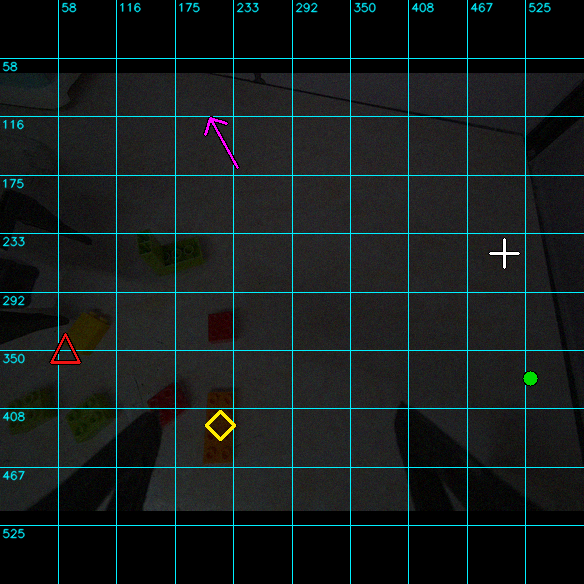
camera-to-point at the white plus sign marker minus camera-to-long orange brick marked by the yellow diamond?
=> 0.118 m.
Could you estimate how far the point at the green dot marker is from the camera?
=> It's 0.325 m away.
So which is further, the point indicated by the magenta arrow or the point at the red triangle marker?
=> I think the point indicated by the magenta arrow.
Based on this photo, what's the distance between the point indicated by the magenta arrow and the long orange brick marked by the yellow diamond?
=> It comes to 0.470 m.
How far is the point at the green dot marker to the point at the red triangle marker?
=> The distance is about 0.574 m.
